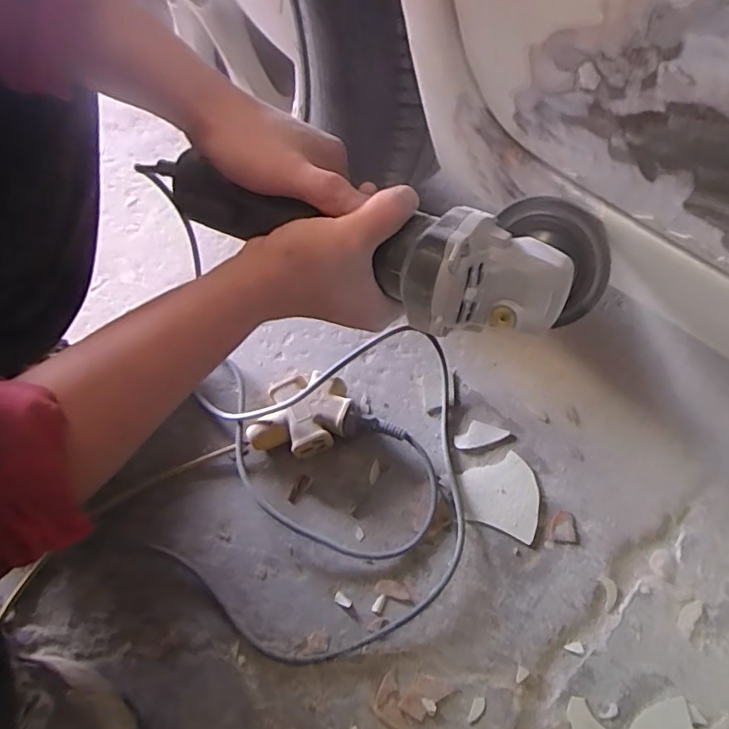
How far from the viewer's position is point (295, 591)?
0.54m

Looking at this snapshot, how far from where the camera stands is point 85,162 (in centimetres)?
51.0

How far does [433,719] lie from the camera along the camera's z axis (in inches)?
17.95

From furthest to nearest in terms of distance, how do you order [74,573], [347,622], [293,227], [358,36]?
[74,573]
[347,622]
[358,36]
[293,227]

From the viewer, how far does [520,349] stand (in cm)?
64.8

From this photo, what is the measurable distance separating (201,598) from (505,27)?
0.53 m

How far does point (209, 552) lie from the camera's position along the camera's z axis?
1.859 feet

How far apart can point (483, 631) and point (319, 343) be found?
14.90 inches

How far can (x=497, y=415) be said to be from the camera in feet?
1.99

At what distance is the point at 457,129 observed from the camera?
0.40m

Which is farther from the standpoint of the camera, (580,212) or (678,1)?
(580,212)

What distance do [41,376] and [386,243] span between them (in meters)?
0.21

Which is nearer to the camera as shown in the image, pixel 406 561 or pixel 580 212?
pixel 580 212

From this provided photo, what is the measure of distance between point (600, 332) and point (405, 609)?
384 millimetres

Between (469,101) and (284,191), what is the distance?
13.4cm

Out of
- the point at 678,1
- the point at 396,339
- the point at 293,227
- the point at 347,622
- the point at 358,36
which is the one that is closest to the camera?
the point at 678,1

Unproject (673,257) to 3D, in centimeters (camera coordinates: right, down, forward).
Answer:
(18.8, -6.3, 32.7)

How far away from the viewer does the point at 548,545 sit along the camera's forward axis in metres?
0.52

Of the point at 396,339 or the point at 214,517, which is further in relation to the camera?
the point at 396,339

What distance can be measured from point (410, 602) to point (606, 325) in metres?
0.39

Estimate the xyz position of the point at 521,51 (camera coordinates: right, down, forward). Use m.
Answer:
(0.086, -0.165, 0.310)

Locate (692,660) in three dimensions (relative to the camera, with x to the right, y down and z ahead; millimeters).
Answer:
(301, 272, 450)

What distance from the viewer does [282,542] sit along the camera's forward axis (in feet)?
1.85
